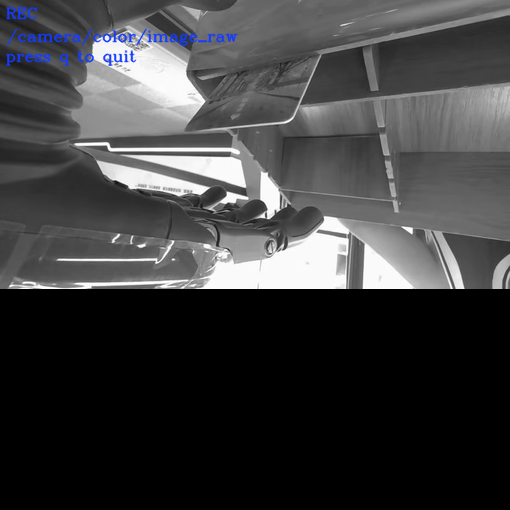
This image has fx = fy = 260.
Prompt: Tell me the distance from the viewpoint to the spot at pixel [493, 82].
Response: 102 mm.

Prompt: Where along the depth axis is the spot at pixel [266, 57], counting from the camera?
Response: 130 mm.

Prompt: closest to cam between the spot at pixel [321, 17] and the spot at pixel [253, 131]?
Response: The spot at pixel [321, 17].

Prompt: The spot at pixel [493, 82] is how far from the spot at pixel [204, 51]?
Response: 140 mm.

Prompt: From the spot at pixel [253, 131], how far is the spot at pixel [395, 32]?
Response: 131 mm.

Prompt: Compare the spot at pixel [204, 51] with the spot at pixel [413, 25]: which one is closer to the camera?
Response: The spot at pixel [413, 25].

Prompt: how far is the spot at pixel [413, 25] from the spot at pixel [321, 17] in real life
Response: 38 mm.

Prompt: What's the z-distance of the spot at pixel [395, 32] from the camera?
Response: 100 mm.

